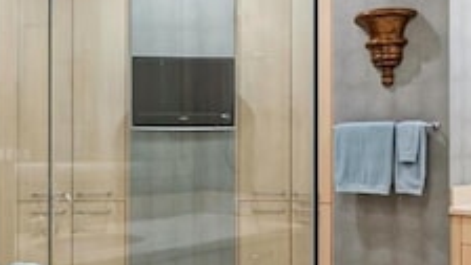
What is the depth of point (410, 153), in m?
2.936
